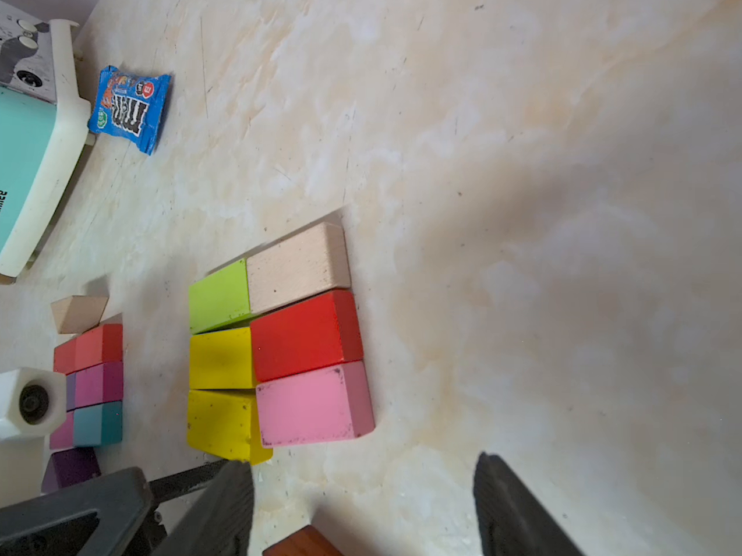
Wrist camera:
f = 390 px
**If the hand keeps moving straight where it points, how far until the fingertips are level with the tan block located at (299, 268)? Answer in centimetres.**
11 cm.

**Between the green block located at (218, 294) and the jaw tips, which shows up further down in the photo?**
The jaw tips.

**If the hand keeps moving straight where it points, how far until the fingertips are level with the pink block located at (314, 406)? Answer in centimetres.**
7 cm.

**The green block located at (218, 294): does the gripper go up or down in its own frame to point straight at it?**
Down.

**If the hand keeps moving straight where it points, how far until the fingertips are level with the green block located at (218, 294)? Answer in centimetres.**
14 cm.

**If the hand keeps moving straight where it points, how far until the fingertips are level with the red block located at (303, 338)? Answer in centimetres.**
9 cm.

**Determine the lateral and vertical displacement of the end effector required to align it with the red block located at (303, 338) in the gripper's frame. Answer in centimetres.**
3 cm to the left, then 3 cm down.

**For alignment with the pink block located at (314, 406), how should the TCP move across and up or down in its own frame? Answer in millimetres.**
22 mm to the left, then 48 mm down.

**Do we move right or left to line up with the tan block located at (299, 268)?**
Left.

